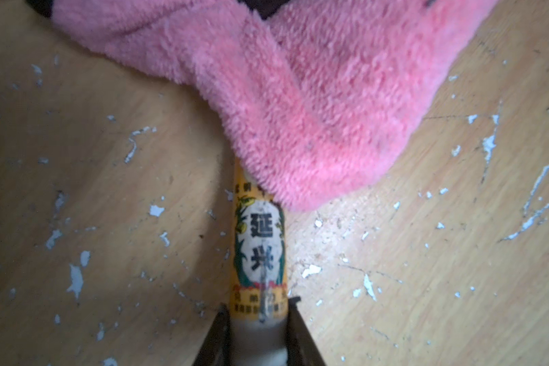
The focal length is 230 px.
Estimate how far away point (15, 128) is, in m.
0.099
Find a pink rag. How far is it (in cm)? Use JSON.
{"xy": [320, 82], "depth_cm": 8.8}
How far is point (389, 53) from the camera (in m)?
0.079
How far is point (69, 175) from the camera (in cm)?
10.3
